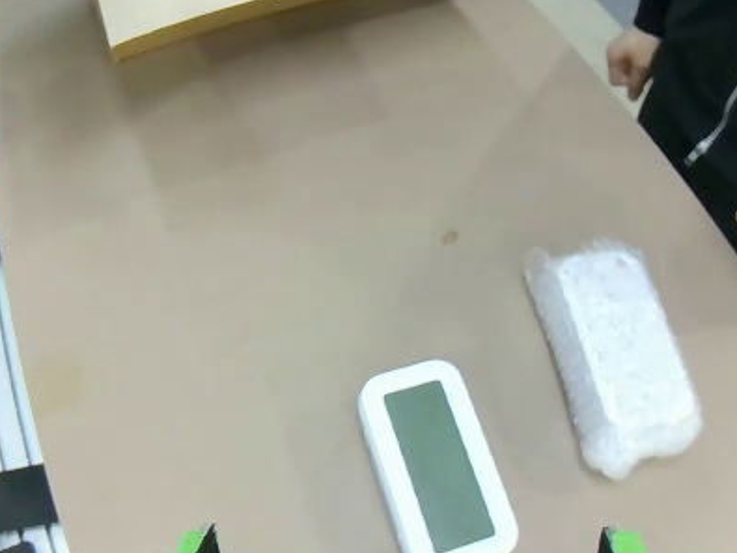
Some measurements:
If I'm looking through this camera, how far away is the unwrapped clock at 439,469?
It's 408 millimetres away.
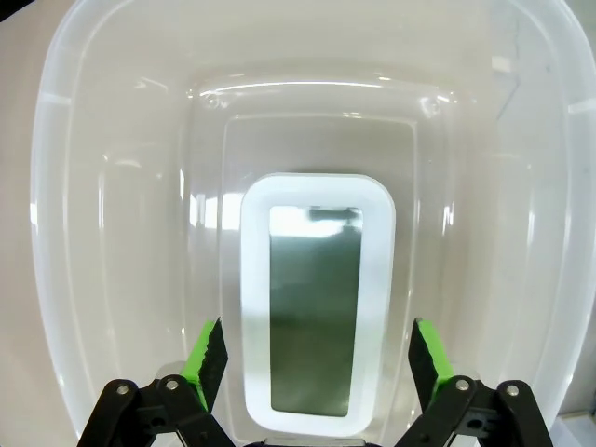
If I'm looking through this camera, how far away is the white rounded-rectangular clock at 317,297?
It's 150 millimetres away.
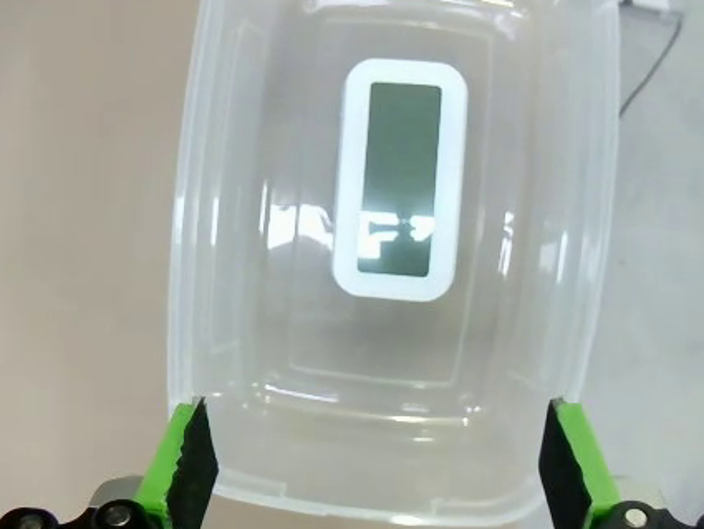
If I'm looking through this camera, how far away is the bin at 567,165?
It's 325 millimetres away.
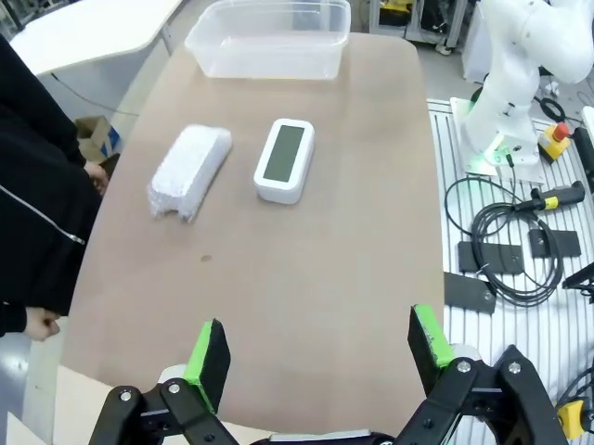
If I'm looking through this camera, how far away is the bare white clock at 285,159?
It's 509 millimetres away.
